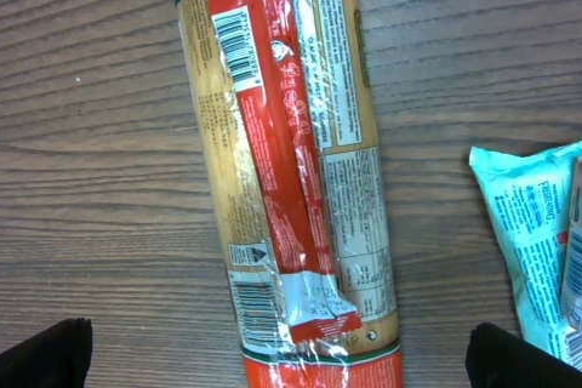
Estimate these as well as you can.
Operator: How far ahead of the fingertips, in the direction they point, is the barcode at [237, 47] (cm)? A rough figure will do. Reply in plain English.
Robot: In the gripper's forward direction, the gap from the tips to the barcode at [237, 47] measures 10 centimetres.
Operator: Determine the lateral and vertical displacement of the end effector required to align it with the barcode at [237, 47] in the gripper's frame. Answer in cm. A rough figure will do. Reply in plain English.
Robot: In the end effector's frame, pointing the fingers straight at the barcode at [237, 47] calls for a shift of 2 centimetres to the left and 6 centimetres up.
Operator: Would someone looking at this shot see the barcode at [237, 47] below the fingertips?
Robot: No.
